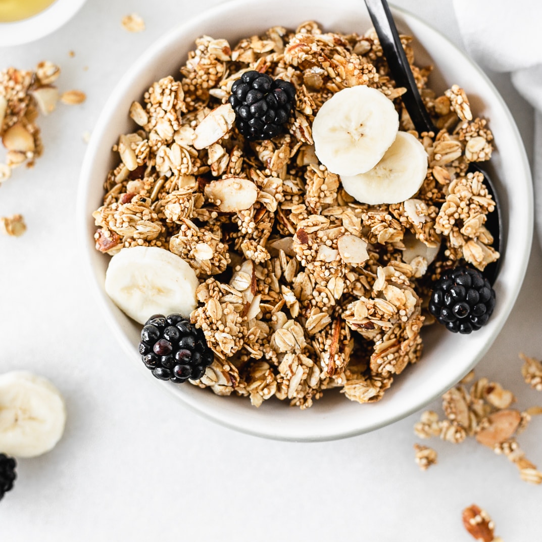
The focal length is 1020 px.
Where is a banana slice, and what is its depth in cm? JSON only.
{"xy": [150, 283], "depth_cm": 32.9}
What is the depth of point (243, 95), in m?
0.32
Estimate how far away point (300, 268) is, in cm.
33.9
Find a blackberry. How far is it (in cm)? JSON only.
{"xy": [174, 349], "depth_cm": 31.8}
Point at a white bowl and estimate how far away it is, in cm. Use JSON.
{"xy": [439, 343], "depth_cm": 35.4}
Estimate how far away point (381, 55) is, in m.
0.35
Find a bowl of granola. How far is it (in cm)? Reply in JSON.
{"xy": [292, 224], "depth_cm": 33.7}
